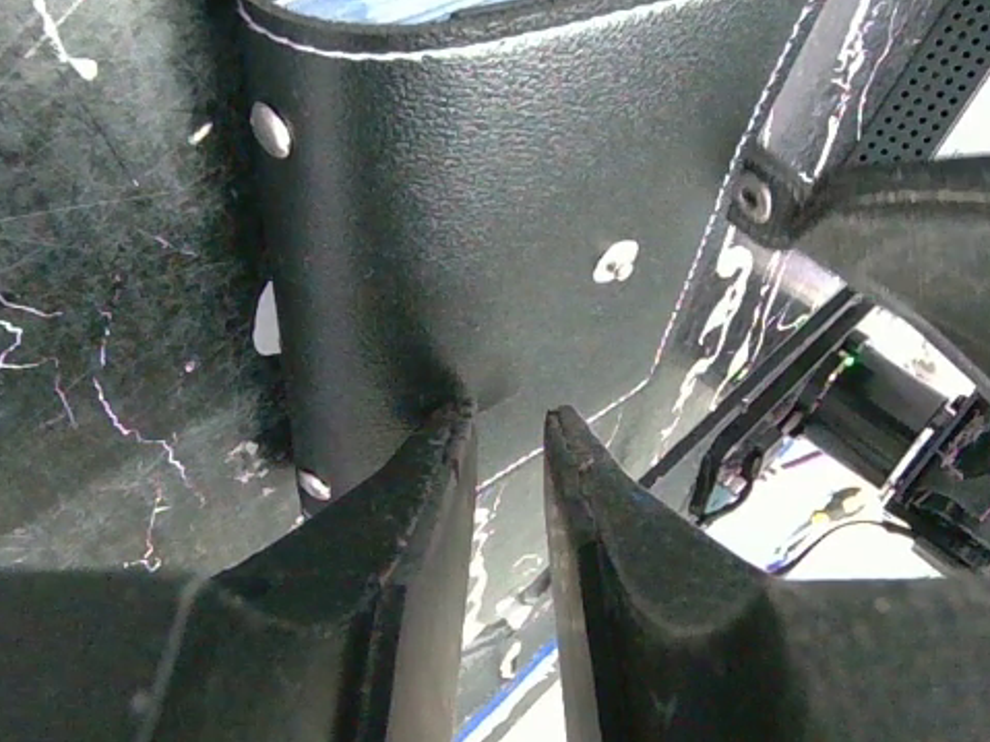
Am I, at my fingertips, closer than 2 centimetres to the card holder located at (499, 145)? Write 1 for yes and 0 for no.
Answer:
0
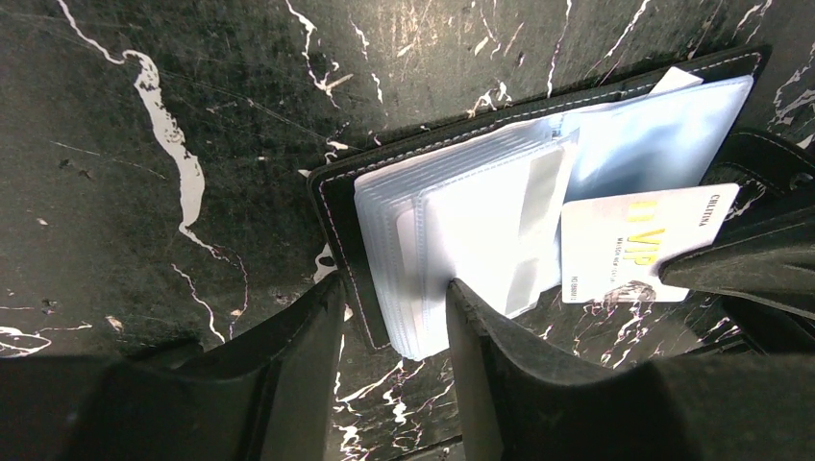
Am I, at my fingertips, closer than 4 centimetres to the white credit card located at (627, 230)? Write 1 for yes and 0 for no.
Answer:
0
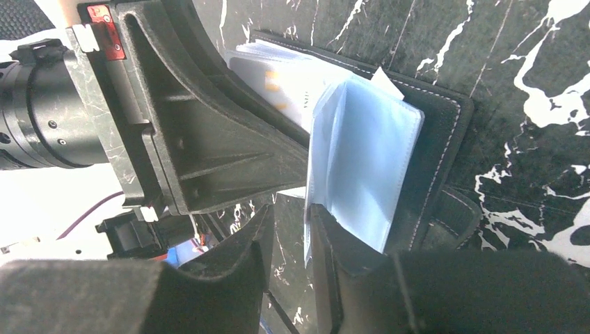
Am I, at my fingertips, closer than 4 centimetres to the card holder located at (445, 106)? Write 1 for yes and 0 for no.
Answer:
0
